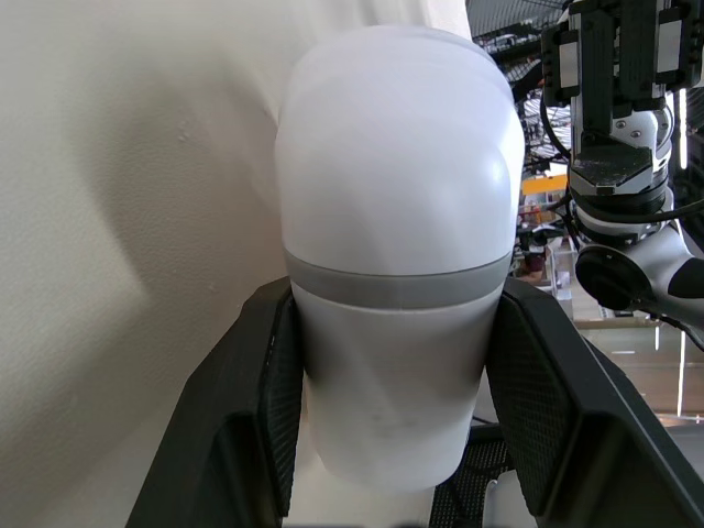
Query: Which is at less depth: the point at 186,252 or the point at 468,204?
Result: point at 468,204
Query: The point at 98,186 is how far from the camera? Use m. Number only.
Result: 0.080
Query: Under 0.05 m from the camera, the point at 145,169? Return a boolean.
Result: False
Query: From the camera, how far is the point at 68,156? Use m. Number only.
Result: 0.076
